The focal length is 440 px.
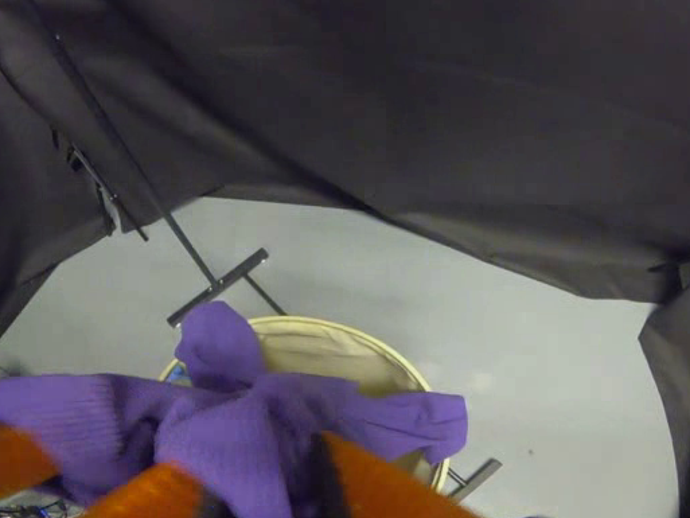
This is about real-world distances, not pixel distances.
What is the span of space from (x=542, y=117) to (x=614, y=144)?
13.4 cm

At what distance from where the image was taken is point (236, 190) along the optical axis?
3.467 ft

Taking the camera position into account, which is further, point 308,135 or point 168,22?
point 308,135

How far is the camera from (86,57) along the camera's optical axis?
0.681m

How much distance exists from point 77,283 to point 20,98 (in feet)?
2.123

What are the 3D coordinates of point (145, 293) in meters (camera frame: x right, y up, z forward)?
(-0.516, -0.108, 1.032)

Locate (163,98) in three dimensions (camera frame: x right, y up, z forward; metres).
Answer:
(-0.364, 0.381, 0.776)

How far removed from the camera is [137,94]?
76.5 cm

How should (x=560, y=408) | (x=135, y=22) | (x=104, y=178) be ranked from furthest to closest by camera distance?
(x=104, y=178) > (x=560, y=408) > (x=135, y=22)

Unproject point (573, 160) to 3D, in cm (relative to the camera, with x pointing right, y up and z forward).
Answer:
(38.5, 17.4, 61.9)

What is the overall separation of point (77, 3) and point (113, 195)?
1.996ft

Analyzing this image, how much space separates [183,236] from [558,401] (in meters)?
0.842

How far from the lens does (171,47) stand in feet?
2.068

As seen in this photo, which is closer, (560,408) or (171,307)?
(560,408)

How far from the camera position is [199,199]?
3.677 feet

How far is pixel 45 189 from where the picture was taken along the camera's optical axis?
0.945m

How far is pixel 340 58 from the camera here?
58.8 centimetres

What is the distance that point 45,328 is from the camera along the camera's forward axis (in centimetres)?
106.3

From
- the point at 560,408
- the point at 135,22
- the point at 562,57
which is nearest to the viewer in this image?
the point at 562,57

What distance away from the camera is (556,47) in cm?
46.4

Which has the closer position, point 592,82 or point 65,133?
point 592,82

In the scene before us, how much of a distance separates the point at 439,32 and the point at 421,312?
0.599 m
